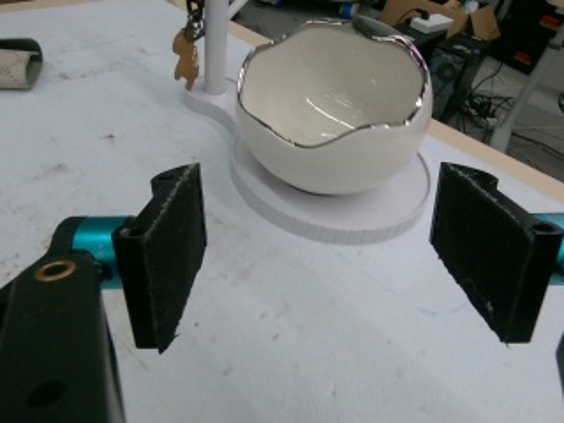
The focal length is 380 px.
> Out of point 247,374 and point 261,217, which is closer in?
The closer one is point 247,374.
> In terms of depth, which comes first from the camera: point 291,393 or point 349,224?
Point 291,393 is the nearer one.
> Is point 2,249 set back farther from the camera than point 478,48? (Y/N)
N
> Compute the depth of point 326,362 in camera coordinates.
The depth is 0.206 m.
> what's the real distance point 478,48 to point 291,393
Around 1.770 m.
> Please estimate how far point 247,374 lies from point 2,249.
I get 0.166 m.
